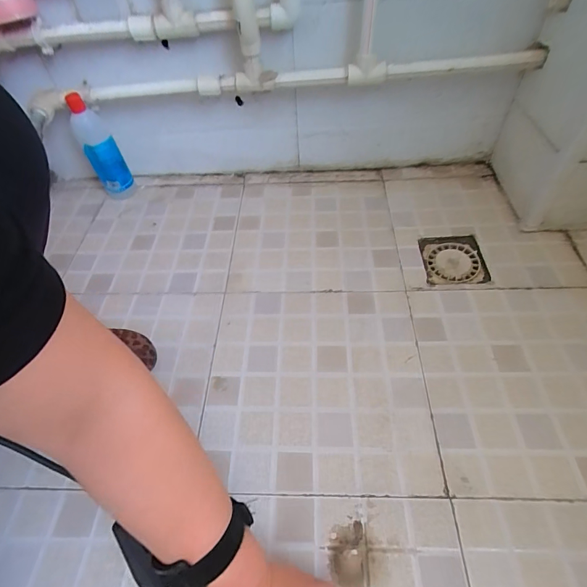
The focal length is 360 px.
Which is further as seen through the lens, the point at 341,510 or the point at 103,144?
the point at 103,144

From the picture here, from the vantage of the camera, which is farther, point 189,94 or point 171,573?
point 189,94

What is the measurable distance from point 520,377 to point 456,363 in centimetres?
8.2

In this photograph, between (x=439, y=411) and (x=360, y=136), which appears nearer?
(x=439, y=411)

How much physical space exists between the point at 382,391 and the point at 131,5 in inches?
30.26

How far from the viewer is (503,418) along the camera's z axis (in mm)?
465

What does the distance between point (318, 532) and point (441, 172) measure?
2.326 ft

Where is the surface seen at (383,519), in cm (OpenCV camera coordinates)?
(9.9, 25.0, 40.1)

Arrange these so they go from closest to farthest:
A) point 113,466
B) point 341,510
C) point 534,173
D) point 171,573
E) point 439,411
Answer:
point 113,466
point 171,573
point 341,510
point 439,411
point 534,173

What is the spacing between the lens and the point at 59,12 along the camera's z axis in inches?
24.23

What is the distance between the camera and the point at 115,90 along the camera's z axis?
0.686 m

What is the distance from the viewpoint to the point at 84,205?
785mm

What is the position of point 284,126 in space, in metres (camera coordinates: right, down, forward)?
(-0.019, -0.339, 0.737)

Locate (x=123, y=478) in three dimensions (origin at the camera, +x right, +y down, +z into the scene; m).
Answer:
(-0.110, 0.119, 0.233)

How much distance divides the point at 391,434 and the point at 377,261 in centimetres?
30.0

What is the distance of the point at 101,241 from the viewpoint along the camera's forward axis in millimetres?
695

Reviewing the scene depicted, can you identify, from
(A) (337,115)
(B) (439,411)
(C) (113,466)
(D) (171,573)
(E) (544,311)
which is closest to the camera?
(C) (113,466)

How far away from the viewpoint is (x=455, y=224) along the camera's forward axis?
0.686 m

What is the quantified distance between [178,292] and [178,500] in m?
0.411

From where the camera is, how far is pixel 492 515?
0.399 m

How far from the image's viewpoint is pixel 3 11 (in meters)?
0.591

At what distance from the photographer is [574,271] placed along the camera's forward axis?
1.981 ft

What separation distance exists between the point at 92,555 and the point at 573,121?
2.801ft
